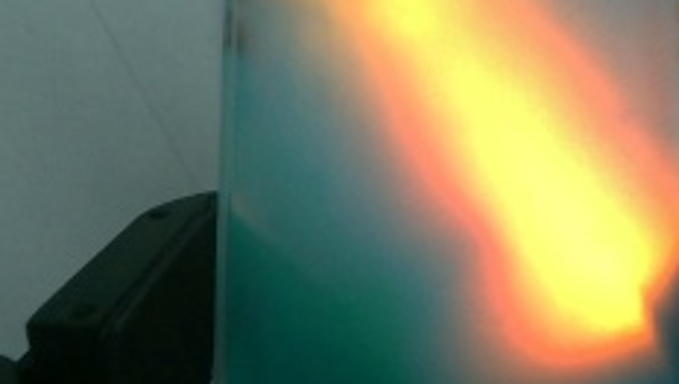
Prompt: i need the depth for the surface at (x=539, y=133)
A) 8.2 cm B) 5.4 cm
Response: A)

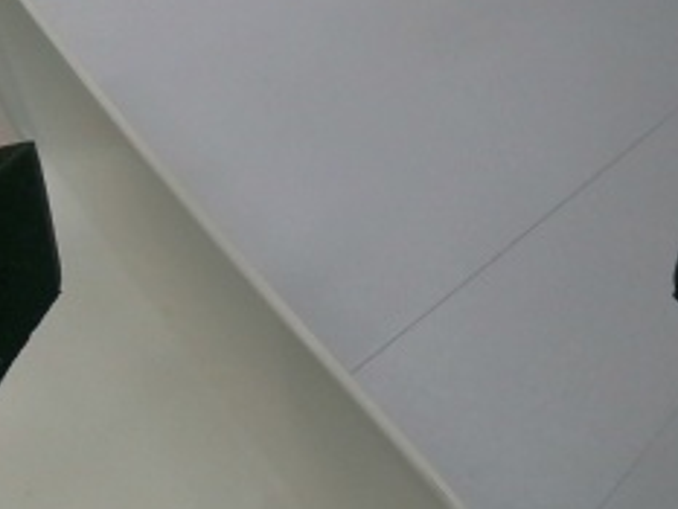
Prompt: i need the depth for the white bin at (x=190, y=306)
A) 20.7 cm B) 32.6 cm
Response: A)

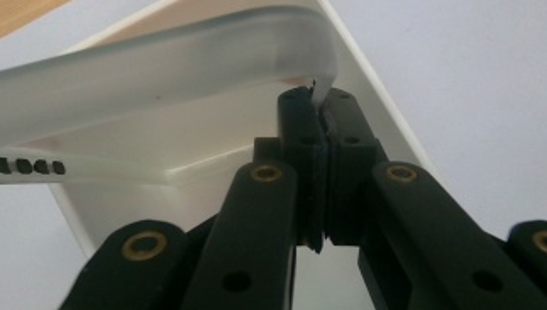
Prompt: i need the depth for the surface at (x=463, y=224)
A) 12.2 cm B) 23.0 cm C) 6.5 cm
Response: C)

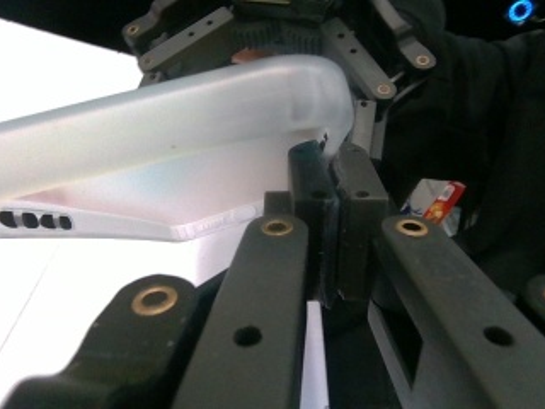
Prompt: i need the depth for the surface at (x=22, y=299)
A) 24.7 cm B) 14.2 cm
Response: A)

